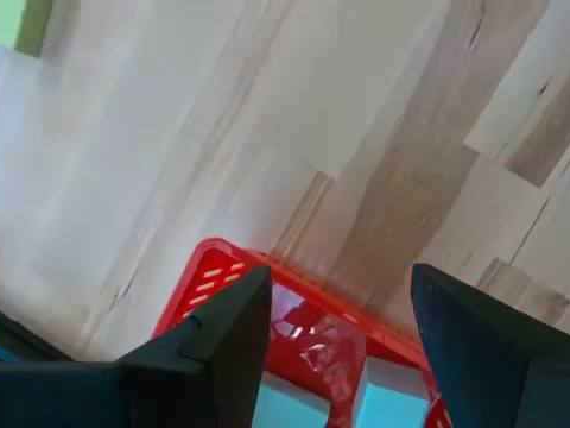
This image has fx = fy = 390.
[request] What's the camera depth reading for point (x=375, y=171)? Tell me briefly.
[reply] The camera sees point (x=375, y=171) at a depth of 19.7 centimetres.
[request] How far is point (x=486, y=111) beyond point (x=184, y=344) as seen from the camera? Use a full sentence.
[reply] The additional distance from the camera to point (x=486, y=111), beyond point (x=184, y=344), is 12.0 centimetres.
[request] Is point (x=482, y=365) at less than 5.2 centimetres from the camera? Return a boolean.
[reply] False
